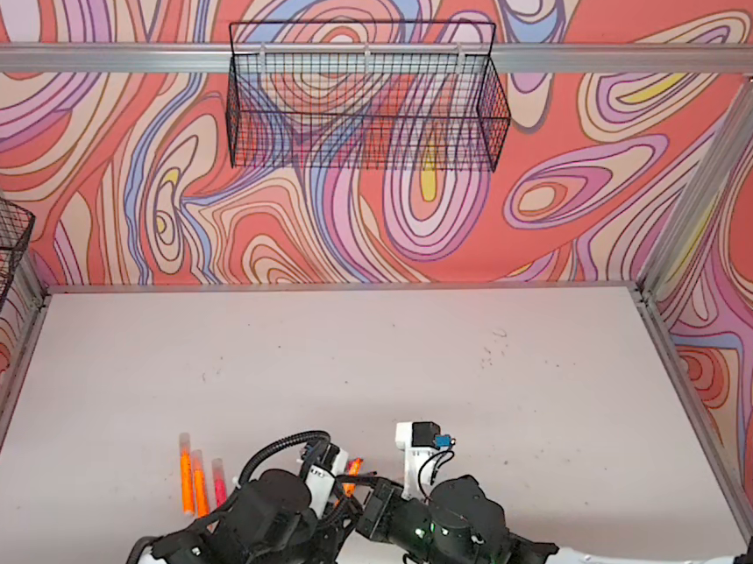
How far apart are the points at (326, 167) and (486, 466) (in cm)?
56.2
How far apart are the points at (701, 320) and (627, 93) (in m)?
0.424
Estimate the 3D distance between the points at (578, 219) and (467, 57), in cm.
41.6
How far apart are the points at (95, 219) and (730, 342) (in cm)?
109.9
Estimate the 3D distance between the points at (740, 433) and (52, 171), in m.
1.208
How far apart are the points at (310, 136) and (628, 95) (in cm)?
50.0
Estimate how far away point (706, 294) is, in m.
1.127
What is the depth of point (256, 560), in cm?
61.2
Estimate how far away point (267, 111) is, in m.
1.025
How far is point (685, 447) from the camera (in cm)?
103.0
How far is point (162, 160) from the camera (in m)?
1.074
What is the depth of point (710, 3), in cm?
90.8
